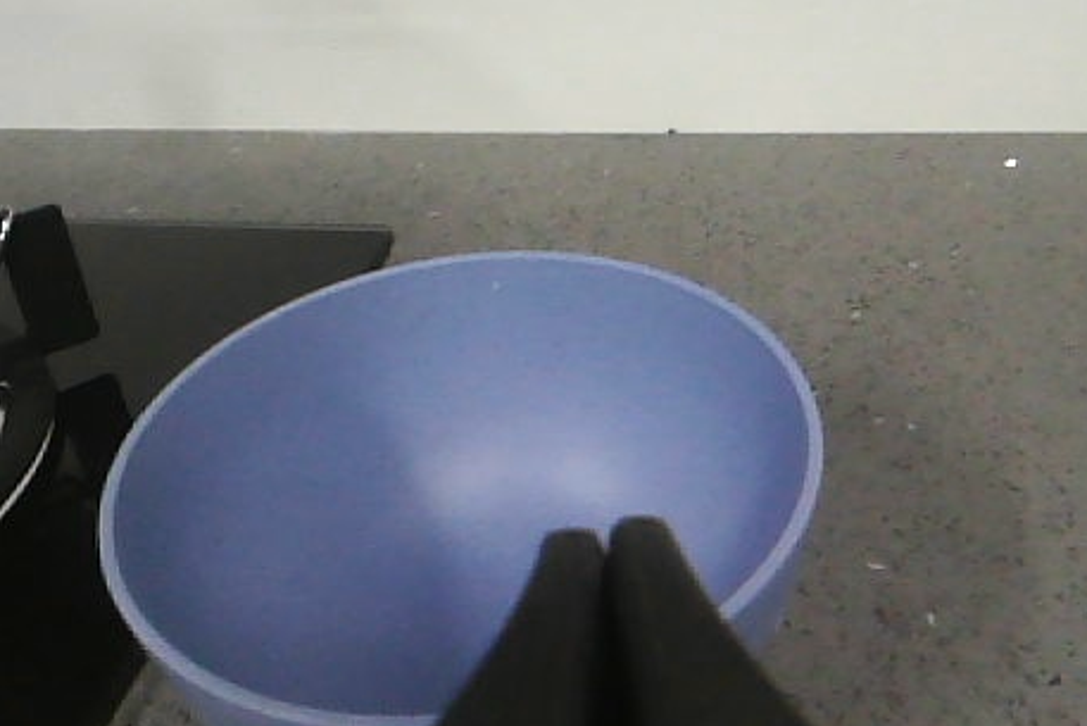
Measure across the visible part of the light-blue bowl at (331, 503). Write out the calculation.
Physical size ≈ 14.4 cm
Edges: (133, 629), (796, 365)
Apparent size = √((796 - 133)² + (629 - 365)²) = 714 px
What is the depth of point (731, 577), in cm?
27.4
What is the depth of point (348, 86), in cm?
56.6
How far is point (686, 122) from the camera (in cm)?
55.5
